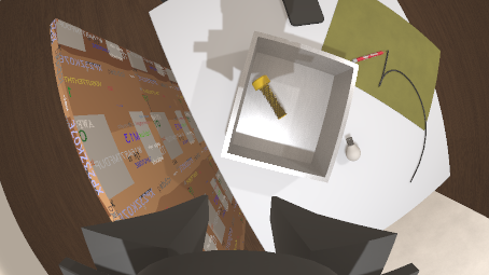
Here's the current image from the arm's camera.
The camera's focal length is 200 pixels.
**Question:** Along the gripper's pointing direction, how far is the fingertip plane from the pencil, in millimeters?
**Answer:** 250 mm

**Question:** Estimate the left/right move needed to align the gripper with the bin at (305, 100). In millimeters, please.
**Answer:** 120 mm to the right

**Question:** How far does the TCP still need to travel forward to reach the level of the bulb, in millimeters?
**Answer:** 233 mm

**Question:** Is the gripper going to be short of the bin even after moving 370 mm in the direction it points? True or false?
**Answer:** false

